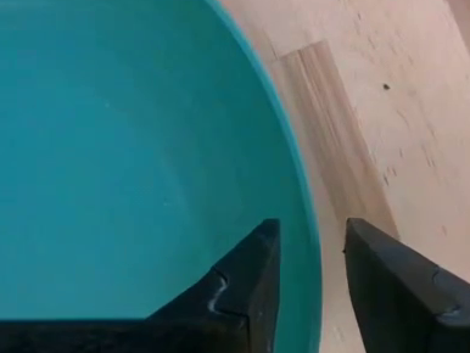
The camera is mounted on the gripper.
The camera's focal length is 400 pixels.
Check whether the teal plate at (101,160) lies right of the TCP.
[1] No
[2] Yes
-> 1
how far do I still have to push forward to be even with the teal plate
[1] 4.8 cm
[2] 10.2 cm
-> 1
